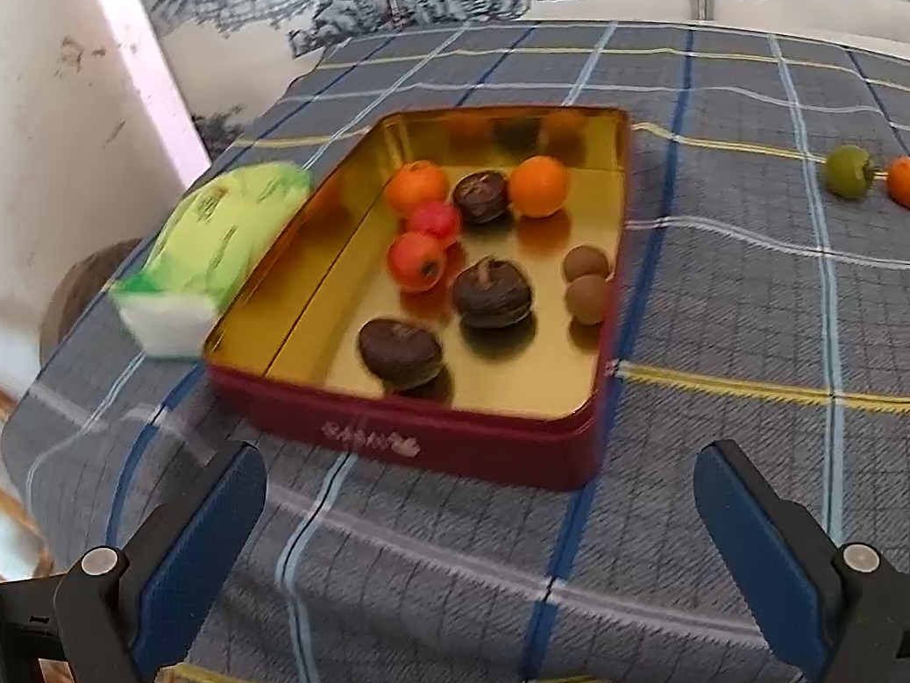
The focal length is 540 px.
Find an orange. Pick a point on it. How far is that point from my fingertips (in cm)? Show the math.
Where the fingertips would meet: at (479, 431), depth: about 13.1 cm
Orange: at (539, 181), depth: about 31.5 cm
Forward = object depth - fingertip depth = 31.5 - 13.1 = 18.4 cm
Right of the fingertips: about 3.5 cm
Down from the fingertips: about -10.0 cm
Total distance = sqrt(forward^2 + right^2 + down^2) = sqrt(18.4^2 + 3.5^2 + (-10.0)^2) = 21.2 cm
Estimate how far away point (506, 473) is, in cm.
20.0
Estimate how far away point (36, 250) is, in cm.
70.5
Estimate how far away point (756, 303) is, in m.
0.254
